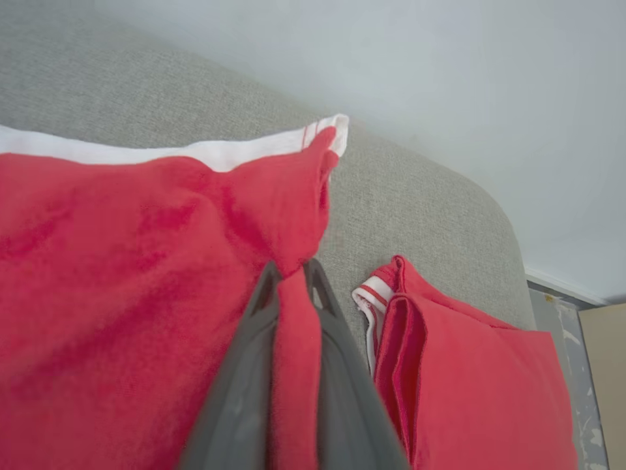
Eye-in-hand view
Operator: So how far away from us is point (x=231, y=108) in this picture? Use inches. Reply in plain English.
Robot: In this image, the depth of point (x=231, y=108) is roughly 8.8 in.
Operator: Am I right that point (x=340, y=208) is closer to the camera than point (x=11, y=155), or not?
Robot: No
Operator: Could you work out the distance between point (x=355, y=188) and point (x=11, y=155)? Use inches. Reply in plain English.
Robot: Taking depth into account, point (x=355, y=188) and point (x=11, y=155) are 7.9 in apart.
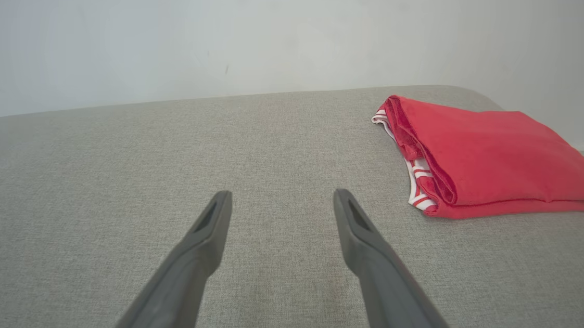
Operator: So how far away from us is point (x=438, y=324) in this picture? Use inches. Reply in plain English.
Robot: In this image, the depth of point (x=438, y=324) is roughly 2.1 in.
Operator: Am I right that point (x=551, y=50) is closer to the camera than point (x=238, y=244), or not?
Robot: No
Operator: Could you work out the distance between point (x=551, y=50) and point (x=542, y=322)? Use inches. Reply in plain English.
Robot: Taking depth into account, point (x=551, y=50) and point (x=542, y=322) are 27.4 in apart.
